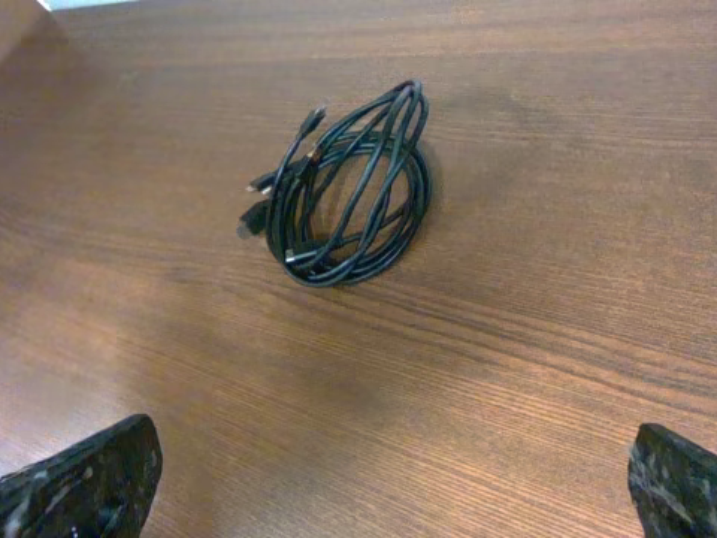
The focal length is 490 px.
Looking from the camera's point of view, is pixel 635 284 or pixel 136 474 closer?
pixel 136 474

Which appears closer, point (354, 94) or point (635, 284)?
point (635, 284)

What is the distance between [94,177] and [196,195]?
17.3 cm

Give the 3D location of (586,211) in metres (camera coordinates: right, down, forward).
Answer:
(0.155, -0.039, 0.317)

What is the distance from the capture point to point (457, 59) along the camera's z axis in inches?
17.33

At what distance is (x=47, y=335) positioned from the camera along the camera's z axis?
1.565 ft

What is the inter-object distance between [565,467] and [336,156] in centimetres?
30.3

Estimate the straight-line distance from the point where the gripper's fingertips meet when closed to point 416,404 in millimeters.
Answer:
216

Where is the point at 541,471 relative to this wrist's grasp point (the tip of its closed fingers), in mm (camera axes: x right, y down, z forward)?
(92, 76, 161)

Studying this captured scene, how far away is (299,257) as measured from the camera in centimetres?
37.1

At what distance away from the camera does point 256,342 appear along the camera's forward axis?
0.375 metres

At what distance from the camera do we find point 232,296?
408 mm

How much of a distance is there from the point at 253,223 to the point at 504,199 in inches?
8.38

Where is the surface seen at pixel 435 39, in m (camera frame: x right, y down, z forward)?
(0.076, -0.224, 0.466)

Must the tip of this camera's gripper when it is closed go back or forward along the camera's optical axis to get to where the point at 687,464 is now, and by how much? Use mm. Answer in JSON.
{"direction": "back", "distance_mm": 22}

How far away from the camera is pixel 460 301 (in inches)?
12.72

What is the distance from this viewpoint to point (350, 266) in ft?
1.165

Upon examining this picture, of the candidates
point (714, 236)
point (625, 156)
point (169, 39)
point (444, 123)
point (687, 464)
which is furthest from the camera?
point (169, 39)

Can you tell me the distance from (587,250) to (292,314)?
0.216 meters

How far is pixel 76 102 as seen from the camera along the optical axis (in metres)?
0.699

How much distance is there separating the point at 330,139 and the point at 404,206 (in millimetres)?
106

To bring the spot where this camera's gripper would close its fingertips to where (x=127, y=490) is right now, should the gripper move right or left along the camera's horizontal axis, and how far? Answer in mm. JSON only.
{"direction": "left", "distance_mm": 48}

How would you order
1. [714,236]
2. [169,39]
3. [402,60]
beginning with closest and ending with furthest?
1. [714,236]
2. [402,60]
3. [169,39]

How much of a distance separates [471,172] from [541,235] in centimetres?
8.1

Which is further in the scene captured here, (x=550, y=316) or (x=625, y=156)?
(x=625, y=156)

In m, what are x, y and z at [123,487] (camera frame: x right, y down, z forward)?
(-0.040, 0.038, 0.087)

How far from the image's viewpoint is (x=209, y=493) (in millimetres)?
330
